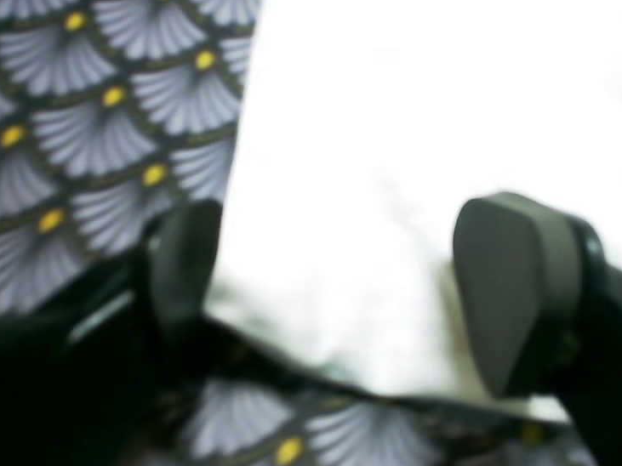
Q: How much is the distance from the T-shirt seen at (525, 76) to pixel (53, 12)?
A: Around 14.6cm.
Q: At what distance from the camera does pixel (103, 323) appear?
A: Around 7.3cm.
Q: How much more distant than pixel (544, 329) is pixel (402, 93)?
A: Roughly 7.1cm farther from the camera.
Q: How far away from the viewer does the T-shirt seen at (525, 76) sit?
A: Looks like 14.7cm.
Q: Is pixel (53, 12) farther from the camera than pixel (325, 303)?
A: Yes.
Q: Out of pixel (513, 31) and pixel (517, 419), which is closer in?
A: It looks like pixel (517, 419) is nearer.
